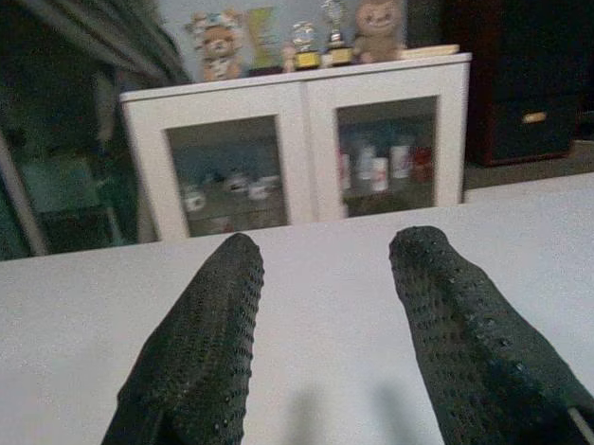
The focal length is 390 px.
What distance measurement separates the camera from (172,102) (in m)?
0.778

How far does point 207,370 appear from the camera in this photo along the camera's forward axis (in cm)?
6.0

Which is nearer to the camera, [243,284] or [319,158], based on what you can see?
[243,284]

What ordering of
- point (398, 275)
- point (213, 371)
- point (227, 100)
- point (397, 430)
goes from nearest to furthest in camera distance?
1. point (213, 371)
2. point (398, 275)
3. point (397, 430)
4. point (227, 100)

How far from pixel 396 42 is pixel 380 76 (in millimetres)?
311

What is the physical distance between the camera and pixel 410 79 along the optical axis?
83.2 centimetres

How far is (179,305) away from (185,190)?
0.824 m

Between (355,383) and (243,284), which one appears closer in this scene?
(243,284)

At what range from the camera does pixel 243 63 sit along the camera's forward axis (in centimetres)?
100.9

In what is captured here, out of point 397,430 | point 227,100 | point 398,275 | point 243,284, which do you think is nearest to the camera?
point 243,284

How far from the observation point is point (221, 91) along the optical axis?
0.786 meters

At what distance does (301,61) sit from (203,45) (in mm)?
251

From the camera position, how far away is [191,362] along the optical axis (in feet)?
0.200

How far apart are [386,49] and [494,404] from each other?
3.675 ft

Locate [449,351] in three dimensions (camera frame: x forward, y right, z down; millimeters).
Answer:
(72, 29, 24)

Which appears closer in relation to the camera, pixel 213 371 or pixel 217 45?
pixel 213 371

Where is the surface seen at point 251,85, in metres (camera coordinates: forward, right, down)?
(0.790, -0.093, -0.281)

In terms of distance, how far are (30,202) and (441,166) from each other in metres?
1.188

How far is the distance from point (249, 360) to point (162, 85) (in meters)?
1.082

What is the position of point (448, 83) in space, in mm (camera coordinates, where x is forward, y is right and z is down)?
(843, 333, -305)

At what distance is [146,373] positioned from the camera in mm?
61

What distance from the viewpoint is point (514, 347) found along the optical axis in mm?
60

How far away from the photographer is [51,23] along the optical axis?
923mm
